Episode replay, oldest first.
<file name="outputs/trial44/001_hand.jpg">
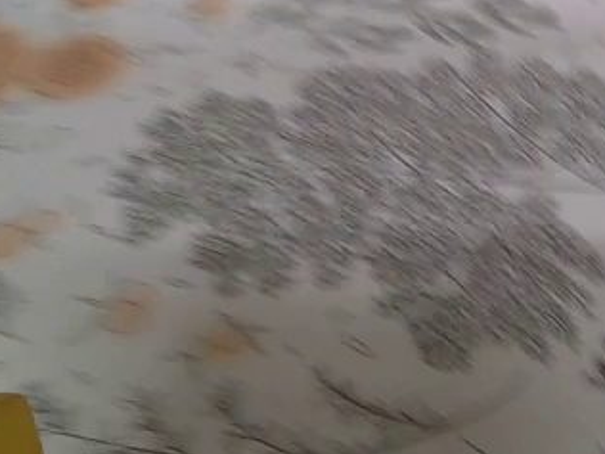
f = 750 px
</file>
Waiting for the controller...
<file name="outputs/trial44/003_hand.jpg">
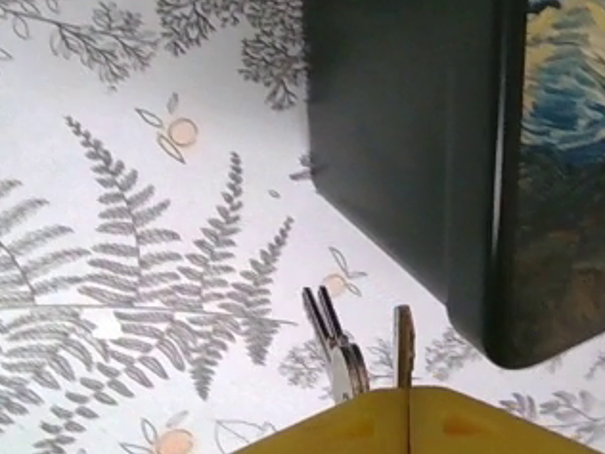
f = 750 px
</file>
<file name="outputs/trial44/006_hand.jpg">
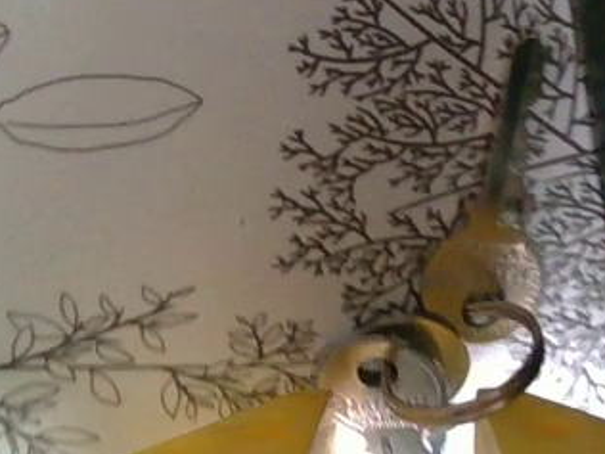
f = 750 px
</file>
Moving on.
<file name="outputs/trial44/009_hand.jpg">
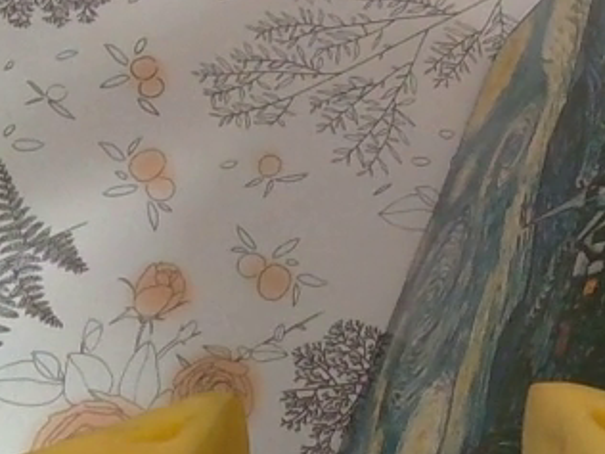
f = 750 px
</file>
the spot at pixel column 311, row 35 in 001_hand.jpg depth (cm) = 25
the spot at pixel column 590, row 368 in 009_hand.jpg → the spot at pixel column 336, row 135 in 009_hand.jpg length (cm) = 18
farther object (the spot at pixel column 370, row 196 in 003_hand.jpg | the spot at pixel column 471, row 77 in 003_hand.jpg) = spot at pixel column 370, row 196 in 003_hand.jpg
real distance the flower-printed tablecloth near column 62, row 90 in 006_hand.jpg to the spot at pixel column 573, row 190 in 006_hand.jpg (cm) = 6
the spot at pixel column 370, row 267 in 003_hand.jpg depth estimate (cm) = 24
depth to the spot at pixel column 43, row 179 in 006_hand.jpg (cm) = 8
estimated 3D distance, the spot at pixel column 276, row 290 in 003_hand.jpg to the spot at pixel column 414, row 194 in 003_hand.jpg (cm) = 8
